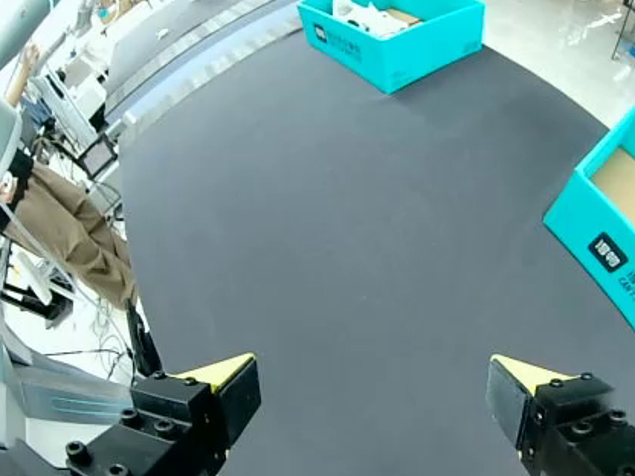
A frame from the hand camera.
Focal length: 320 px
Question: In terms of distance from the camera, does point <466, 319> exceed point <251, 5>? Reply YES or NO.
Answer: NO

Question: Camera-to-point <348, 452> range? Round it. Answer in a sentence.
Answer: Its depth is about 36cm.

Question: So how far is point <548, 257> from point <235, 124>? Round it. Tell me briefly.
Answer: ~69cm

Question: What's the camera's distance to point <548, 257>? Round it. Answer in a sentence.
Answer: It's roughly 39cm from the lens.

Question: Point <333, 138> is how far from the camera? Round it. Tell me briefly.
Answer: 60cm from the camera.

Question: depth of point <252, 84>
Round it. Tell me briefly.
Answer: Close to 77cm.

Question: Could you work out the distance between point <251, 5> and point <466, 319>? Round it. Answer in a sentence.
Answer: The distance is about 145cm.

